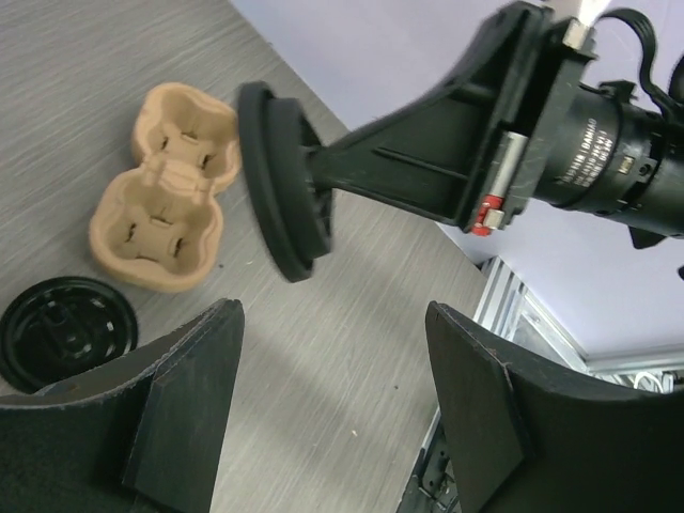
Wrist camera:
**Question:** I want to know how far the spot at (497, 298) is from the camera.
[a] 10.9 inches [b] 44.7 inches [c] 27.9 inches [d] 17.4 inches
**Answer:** c

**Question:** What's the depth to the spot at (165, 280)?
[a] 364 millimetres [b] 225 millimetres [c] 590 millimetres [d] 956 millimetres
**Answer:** a

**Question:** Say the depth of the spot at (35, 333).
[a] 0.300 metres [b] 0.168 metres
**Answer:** a

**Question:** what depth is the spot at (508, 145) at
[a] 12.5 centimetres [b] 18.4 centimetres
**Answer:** b

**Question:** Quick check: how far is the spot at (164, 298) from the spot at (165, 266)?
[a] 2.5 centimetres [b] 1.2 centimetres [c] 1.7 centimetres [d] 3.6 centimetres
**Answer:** d

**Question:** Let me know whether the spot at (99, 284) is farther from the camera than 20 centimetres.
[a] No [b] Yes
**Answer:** b

